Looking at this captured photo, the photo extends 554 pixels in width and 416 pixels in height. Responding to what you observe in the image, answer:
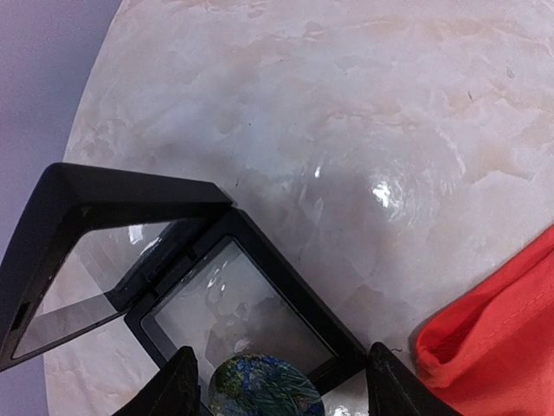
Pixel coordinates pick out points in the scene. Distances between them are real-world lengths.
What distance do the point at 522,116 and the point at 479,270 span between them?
0.059 meters

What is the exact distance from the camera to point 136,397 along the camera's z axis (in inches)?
2.40

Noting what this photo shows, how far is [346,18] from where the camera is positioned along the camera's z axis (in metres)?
0.102

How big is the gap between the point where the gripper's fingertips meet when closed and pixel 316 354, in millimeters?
14

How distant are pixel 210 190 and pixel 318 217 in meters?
0.037

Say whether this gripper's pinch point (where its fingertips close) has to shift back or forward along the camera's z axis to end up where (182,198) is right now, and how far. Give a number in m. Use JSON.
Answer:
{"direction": "back", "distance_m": 0.018}

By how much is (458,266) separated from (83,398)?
0.671 feet

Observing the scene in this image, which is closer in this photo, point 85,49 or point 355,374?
point 355,374

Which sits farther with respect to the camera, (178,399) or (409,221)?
(409,221)

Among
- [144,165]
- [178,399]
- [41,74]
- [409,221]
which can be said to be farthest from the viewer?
[41,74]

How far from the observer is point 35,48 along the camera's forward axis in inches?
5.10

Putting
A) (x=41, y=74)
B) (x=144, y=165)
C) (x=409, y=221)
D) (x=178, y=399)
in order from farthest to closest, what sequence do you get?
(x=41, y=74) > (x=144, y=165) > (x=409, y=221) > (x=178, y=399)

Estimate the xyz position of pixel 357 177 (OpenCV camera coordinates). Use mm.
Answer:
(26, -10, 100)

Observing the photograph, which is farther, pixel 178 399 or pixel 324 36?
pixel 324 36

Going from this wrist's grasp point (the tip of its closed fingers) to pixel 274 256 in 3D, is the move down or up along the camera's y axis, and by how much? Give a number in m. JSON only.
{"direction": "up", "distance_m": 0.035}

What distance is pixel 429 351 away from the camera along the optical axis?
82 millimetres

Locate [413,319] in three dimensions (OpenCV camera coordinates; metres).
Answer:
(0.046, 0.038, 0.093)

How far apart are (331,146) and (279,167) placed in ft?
0.065

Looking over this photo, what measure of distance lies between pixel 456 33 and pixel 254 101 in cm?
8.5

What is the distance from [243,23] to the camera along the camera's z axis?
112mm

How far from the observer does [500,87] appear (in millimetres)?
86

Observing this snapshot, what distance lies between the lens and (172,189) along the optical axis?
0.077 meters

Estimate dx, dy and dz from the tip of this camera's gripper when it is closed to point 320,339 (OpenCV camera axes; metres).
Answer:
(0.013, -0.006, 0.004)

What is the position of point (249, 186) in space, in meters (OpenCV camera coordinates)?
(-0.010, -0.008, 0.109)

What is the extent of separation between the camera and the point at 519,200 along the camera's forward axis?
0.084m

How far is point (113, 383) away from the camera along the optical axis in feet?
0.410

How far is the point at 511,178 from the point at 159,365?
0.152m
